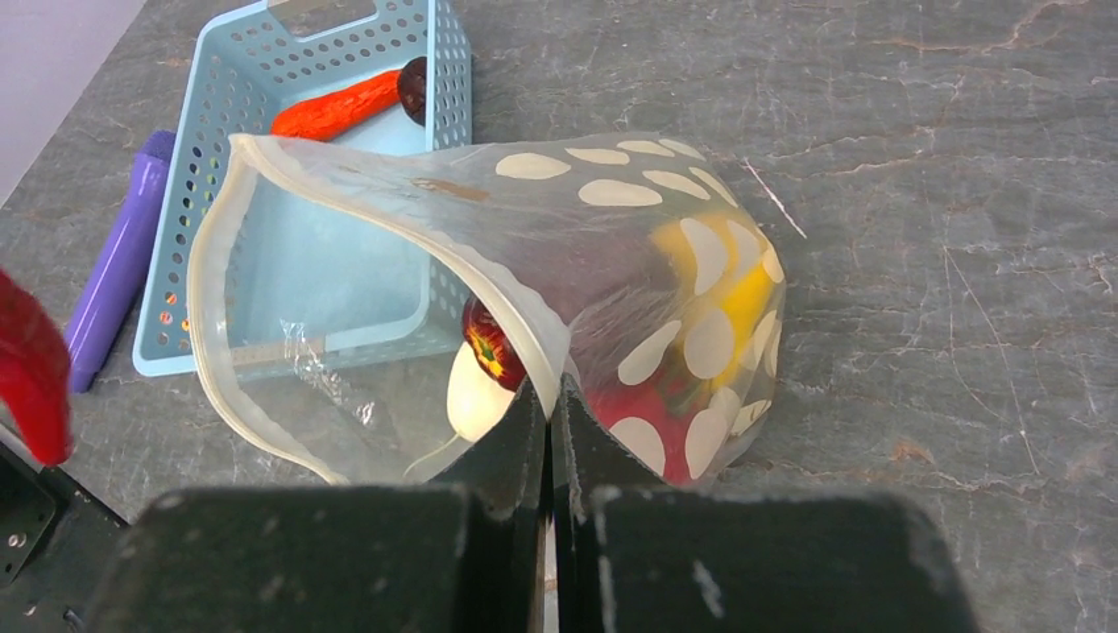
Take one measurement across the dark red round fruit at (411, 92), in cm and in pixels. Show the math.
True size ≈ 4.3 cm
Edge pixels: (411, 60), (411, 119)
Apparent size = 119 − 60 = 59 px
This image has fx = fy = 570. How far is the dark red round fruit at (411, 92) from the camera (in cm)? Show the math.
Distance = focal length × true size / apparent size = 570 × 4.3 / 59 = 41.5 cm
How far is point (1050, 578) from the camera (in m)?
0.264
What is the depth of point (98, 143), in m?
0.581
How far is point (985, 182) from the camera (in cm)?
32.8
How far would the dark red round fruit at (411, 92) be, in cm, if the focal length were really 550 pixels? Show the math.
Distance = focal length × true size / apparent size = 550 × 4.3 / 59 = 40.1 cm
